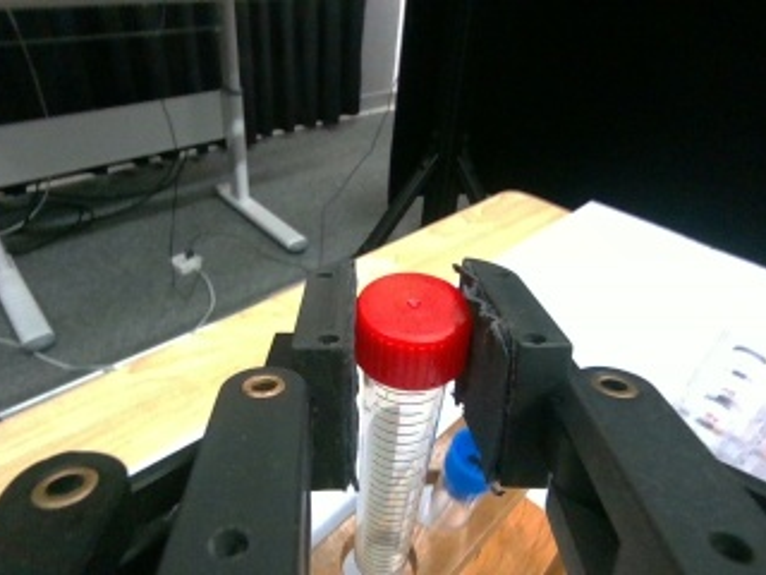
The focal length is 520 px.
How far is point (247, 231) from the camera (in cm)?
167.6
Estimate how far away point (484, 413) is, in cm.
8.3
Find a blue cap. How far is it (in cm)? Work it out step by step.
Location: (463, 473)
Edges: (454, 434), (469, 499)
Apparent size = √((469 − 454)² + (499 − 434)²) = 67 px
Actual size ≈ 1.9 cm
Distance from the camera = focal length × actual size / apparent size = 520 × 1.9 / 67 = 14.7 cm
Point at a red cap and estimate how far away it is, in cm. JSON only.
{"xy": [412, 317], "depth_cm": 8.7}
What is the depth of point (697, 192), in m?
0.984
